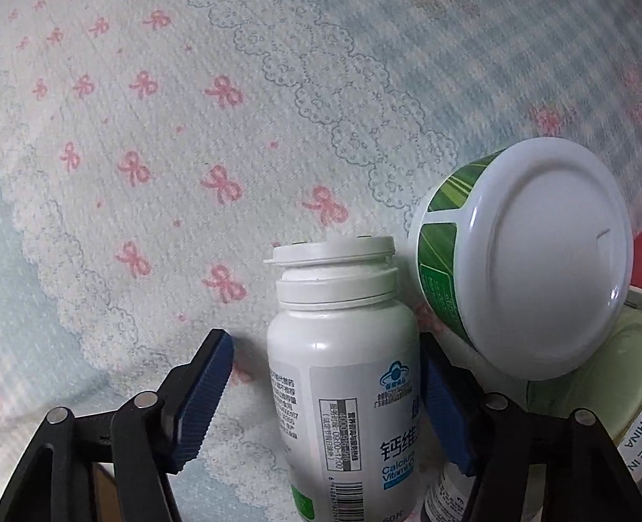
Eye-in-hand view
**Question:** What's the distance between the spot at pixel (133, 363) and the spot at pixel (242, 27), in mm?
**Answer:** Somewhere around 137 millimetres.

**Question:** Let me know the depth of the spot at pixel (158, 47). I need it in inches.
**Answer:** Its depth is about 3.9 inches.

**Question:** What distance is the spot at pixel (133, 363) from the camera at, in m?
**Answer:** That's 0.109 metres.

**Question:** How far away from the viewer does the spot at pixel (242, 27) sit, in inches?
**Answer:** Its depth is about 3.9 inches.

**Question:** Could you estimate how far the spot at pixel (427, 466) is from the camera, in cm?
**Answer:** Roughly 11.8 centimetres.

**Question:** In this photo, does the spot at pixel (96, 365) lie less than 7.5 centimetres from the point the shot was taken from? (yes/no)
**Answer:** no

